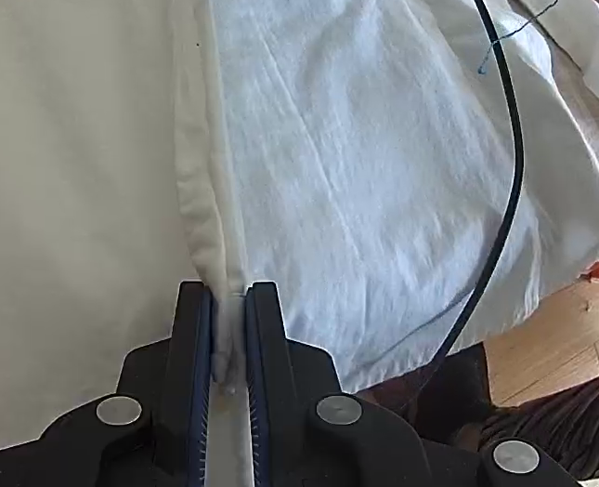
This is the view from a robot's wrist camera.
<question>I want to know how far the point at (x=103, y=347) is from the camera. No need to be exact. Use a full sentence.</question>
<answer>The z-distance from the camera to the point at (x=103, y=347) is 12 centimeters.</answer>
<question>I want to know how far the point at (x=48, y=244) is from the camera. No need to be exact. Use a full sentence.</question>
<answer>The z-distance from the camera to the point at (x=48, y=244) is 12 centimeters.</answer>
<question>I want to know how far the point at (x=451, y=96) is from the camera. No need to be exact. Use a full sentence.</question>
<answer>The z-distance from the camera to the point at (x=451, y=96) is 25 centimeters.</answer>
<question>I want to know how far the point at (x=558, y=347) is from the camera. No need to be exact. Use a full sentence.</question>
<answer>The z-distance from the camera to the point at (x=558, y=347) is 82 centimeters.</answer>
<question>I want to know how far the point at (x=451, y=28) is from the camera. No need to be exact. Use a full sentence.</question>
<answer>The z-distance from the camera to the point at (x=451, y=28) is 27 centimeters.</answer>
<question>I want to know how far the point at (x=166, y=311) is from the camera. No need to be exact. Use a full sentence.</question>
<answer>The z-distance from the camera to the point at (x=166, y=311) is 13 centimeters.</answer>
